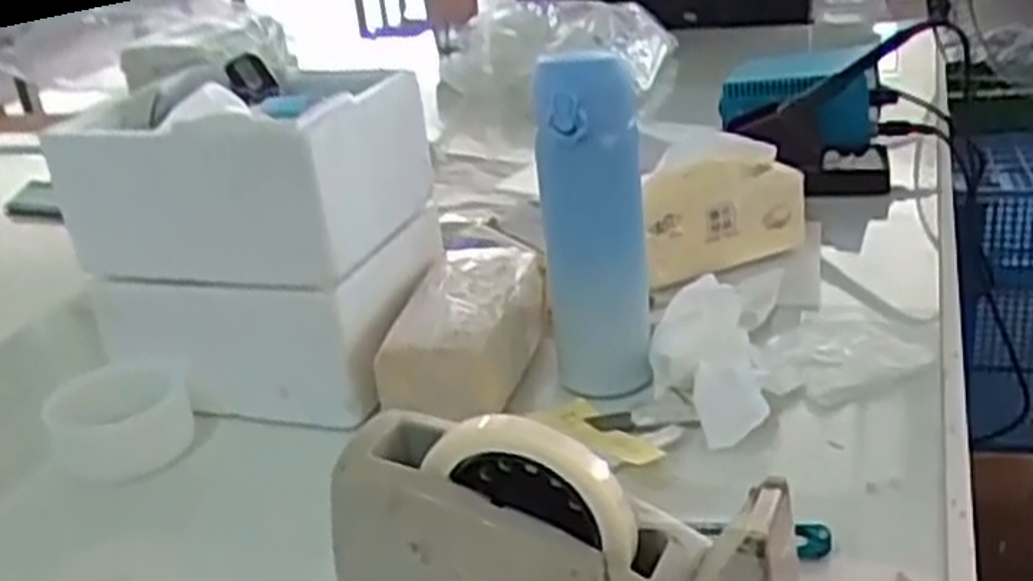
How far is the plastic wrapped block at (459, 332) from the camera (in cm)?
72.6
